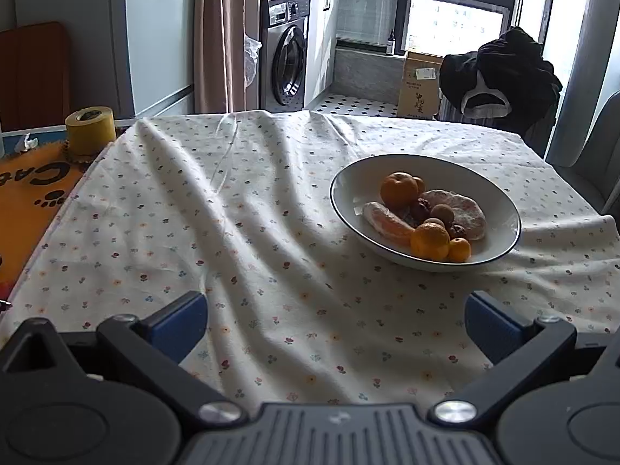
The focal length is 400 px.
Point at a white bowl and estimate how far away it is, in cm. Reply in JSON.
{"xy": [355, 186], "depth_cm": 45.1}
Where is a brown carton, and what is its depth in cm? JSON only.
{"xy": [418, 91], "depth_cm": 256.1}
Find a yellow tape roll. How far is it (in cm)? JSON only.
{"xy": [88, 127], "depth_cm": 50.3}
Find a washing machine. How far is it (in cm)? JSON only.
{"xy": [283, 12], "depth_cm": 179.1}
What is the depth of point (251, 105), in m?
1.775
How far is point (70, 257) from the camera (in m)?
0.333
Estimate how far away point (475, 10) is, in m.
2.594
